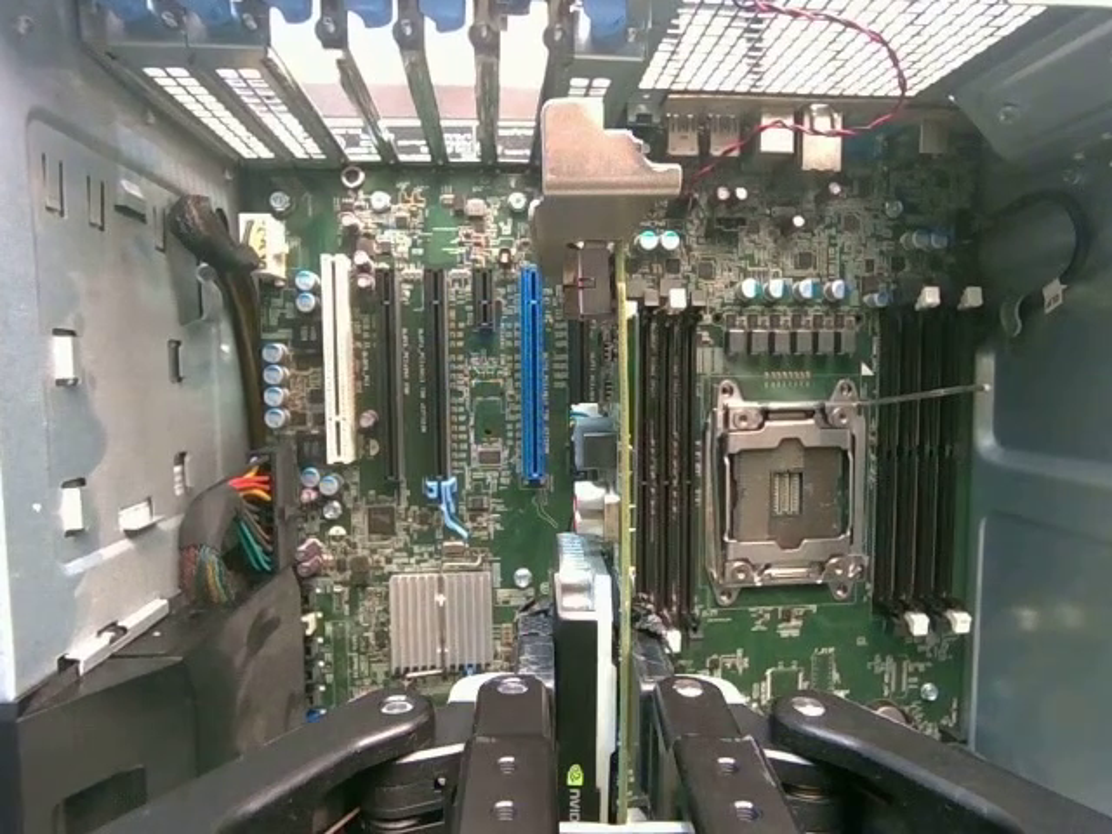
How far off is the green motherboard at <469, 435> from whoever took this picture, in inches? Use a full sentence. The camera sees the green motherboard at <469, 435> at a depth of 11.8 in.
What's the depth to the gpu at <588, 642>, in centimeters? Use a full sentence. The gpu at <588, 642> has a depth from the camera of 12.7 cm.
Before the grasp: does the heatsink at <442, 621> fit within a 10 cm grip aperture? Yes
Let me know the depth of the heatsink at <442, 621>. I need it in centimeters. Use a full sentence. The z-distance from the camera to the heatsink at <442, 621> is 30.1 cm.
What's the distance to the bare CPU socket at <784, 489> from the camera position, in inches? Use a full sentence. From where the picture was taken, the bare CPU socket at <784, 489> is about 12.3 in away.
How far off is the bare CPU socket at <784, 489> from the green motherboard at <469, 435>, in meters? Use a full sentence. As the crow flies, the green motherboard at <469, 435> to the bare CPU socket at <784, 489> is 0.145 m.
